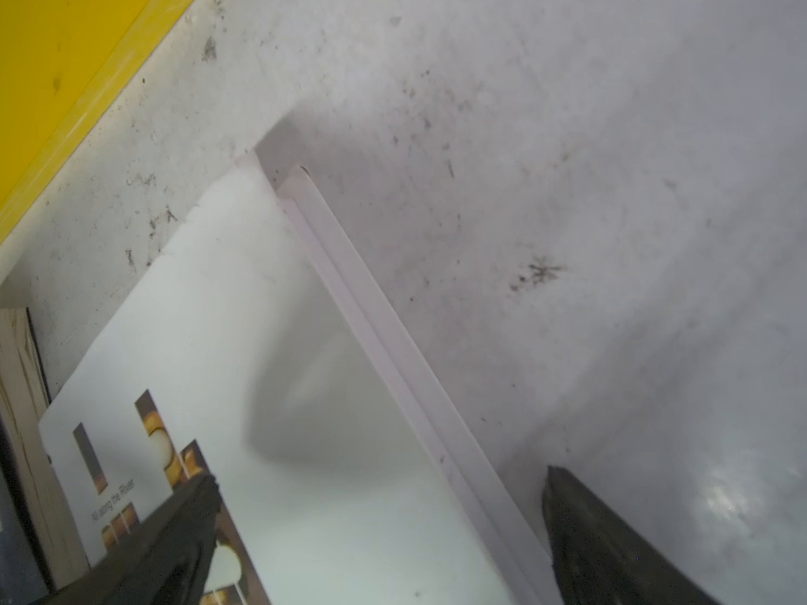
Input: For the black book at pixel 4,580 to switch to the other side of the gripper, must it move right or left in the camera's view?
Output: right
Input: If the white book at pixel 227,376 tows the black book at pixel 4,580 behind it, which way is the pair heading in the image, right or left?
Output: right
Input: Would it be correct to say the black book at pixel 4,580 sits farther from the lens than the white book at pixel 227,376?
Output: yes
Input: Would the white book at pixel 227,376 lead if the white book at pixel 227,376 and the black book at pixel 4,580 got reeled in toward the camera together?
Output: yes
